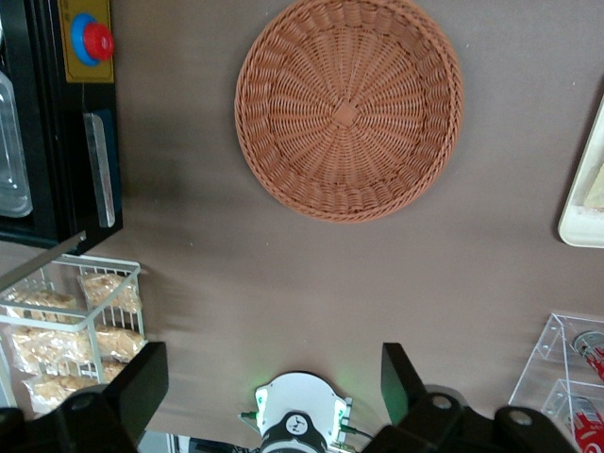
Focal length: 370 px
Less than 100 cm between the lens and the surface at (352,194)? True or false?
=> true
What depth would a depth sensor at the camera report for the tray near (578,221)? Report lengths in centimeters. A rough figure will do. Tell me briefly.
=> About 55 cm.
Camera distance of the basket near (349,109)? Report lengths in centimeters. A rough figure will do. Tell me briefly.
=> About 51 cm from the camera.
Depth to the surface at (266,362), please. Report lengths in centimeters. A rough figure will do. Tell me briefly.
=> Roughly 74 cm.
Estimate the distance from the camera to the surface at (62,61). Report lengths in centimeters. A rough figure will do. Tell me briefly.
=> 42 cm from the camera.
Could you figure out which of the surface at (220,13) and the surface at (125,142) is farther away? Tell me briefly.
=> The surface at (125,142) is further away.
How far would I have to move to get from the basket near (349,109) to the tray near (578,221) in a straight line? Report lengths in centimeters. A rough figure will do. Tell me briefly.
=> Somewhere around 38 cm.
